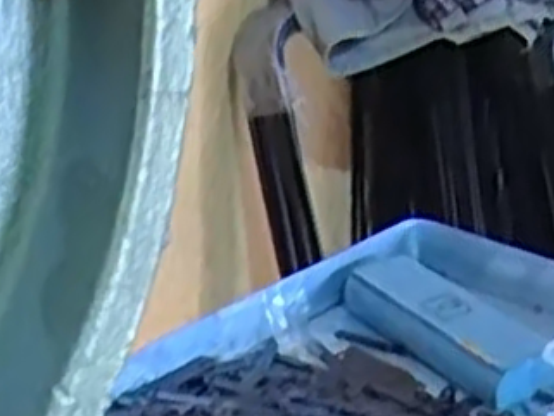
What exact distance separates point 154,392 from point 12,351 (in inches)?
16.36

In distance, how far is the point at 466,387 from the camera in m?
0.68

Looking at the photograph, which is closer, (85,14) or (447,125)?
(85,14)

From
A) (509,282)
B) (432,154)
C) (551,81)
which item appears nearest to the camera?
(509,282)

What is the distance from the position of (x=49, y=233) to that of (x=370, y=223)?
171.8 cm

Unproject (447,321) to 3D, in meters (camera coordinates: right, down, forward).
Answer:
(0.108, 0.072, 0.712)

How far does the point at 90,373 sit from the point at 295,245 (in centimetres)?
143.0

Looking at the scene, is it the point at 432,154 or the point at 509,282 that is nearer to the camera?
the point at 509,282

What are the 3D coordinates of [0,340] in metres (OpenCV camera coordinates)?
(-0.060, 0.029, 0.250)

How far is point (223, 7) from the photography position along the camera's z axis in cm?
167.7

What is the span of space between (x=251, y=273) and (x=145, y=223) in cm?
147.8

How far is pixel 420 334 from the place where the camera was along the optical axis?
28.34 inches

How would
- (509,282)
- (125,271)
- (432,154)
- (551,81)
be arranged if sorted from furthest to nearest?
(432,154) → (551,81) → (509,282) → (125,271)

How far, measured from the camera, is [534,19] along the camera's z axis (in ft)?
5.01

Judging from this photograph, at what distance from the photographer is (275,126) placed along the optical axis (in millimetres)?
1589

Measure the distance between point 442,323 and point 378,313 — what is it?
56mm

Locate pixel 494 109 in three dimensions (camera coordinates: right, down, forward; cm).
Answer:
(33.0, -14.9, 171.7)

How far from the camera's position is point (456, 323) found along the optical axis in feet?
2.34

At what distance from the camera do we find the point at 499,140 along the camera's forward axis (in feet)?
5.62

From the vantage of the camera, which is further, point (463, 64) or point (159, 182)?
point (463, 64)

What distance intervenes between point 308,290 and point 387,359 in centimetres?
7.3

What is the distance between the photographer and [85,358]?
0.781 ft

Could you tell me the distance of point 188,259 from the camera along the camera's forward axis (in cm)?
171.7
